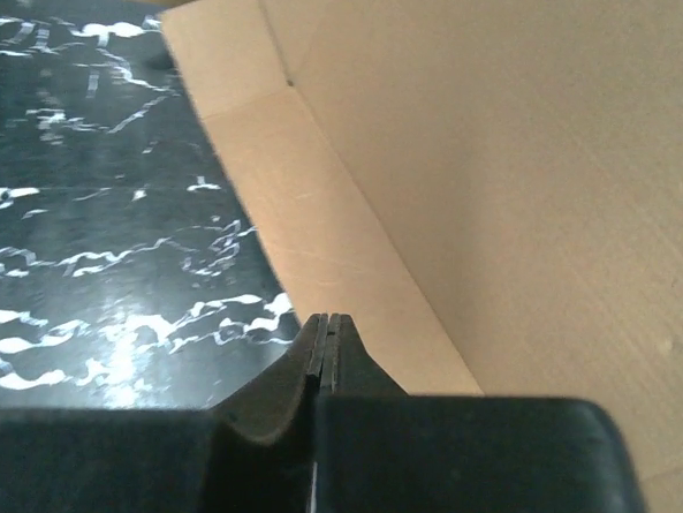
Is point (123, 332) less than 100 mm from the camera? Yes or no? No.
If I'm looking through this camera, how far away is point (175, 78)? 293 mm.
What's the z-distance of point (145, 266) from the camera? 274 mm.
Work out how far point (517, 499) is from the camera's viewpoint. 29 mm.
Find the distance between point (48, 326) and the camera. 261 mm.
If I'm looking through this camera, how far away is point (2, 73)? 276 mm.
Checking: how far is point (76, 347) from my camera right now? 262 mm.
How distant is point (145, 266) from point (517, 499)? 271 mm.
